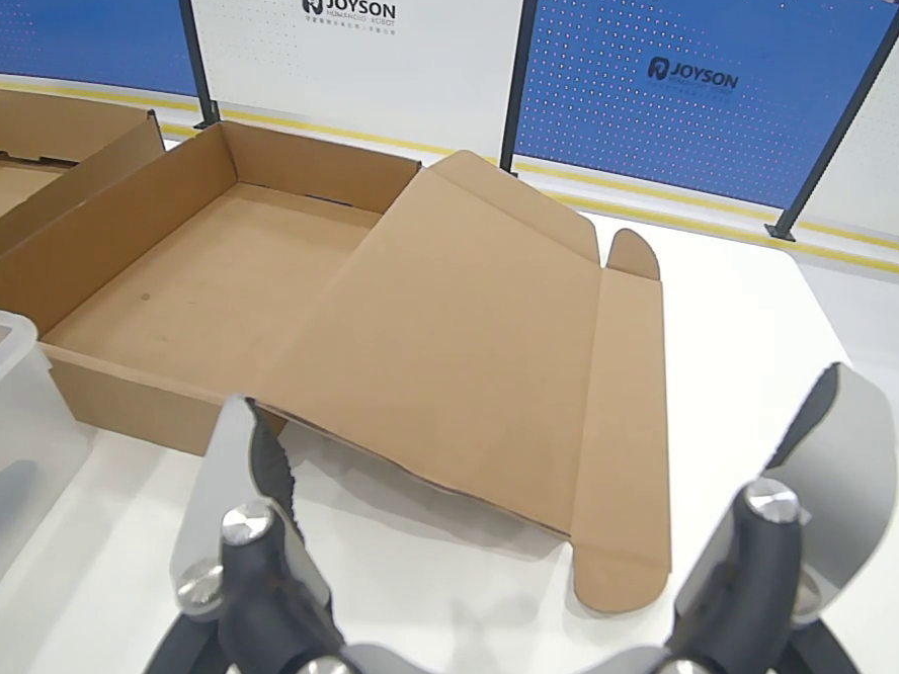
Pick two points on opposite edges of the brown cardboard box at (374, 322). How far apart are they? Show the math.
Real span ~ 48.3 cm
Edge pixels: (72, 211), (665, 430)
Span in the image = sqrt((665 - 72)**2 + (430 - 211)**2) = 632 px
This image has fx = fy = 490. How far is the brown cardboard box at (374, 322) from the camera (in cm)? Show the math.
Distance = focal length * real span / span in the image = 490 * 48.3 / 632 = 37.4 cm
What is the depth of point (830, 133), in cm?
215.5
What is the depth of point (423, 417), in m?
0.289
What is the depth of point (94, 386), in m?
0.267
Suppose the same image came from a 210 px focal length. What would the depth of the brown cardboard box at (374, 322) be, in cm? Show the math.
Distance = focal length * real span / span in the image = 210 * 48.3 / 632 = 16.0 cm
